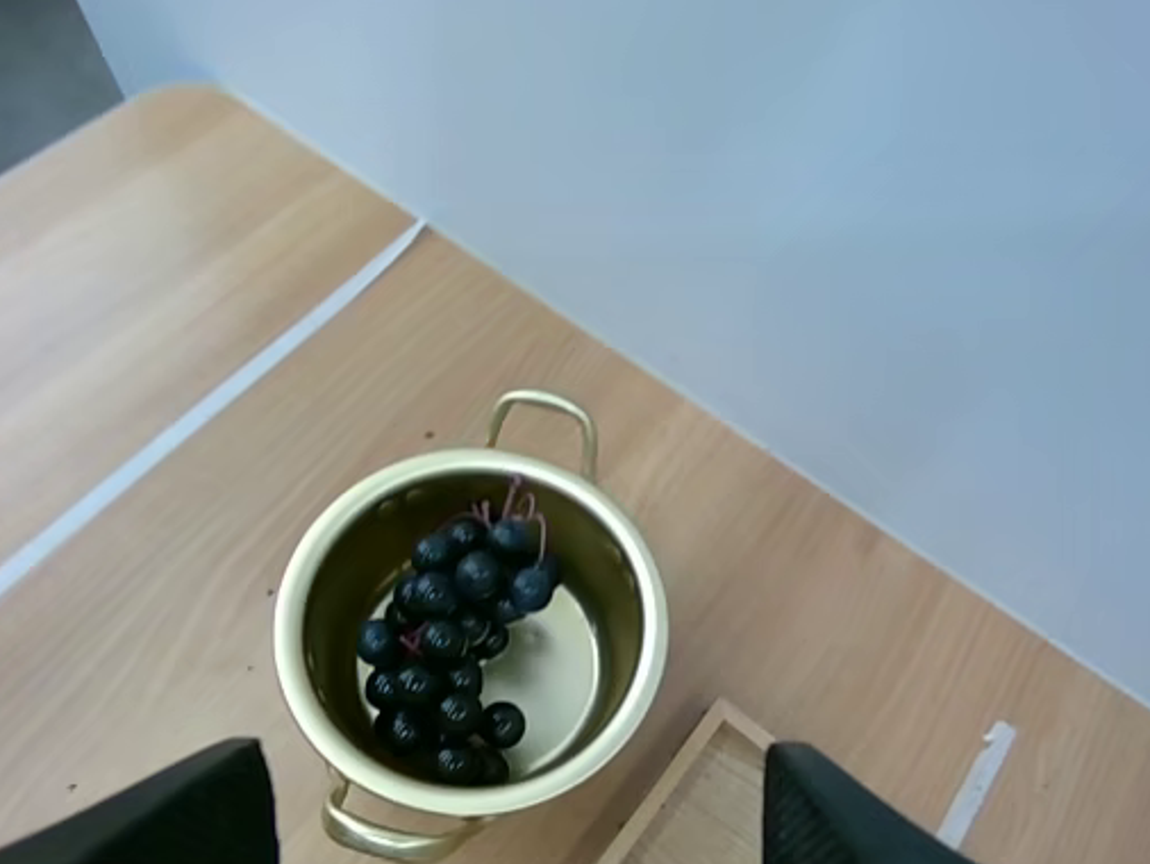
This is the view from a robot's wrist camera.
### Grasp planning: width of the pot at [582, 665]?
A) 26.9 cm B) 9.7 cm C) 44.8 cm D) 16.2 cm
D) 16.2 cm

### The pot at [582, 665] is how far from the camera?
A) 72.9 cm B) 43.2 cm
B) 43.2 cm

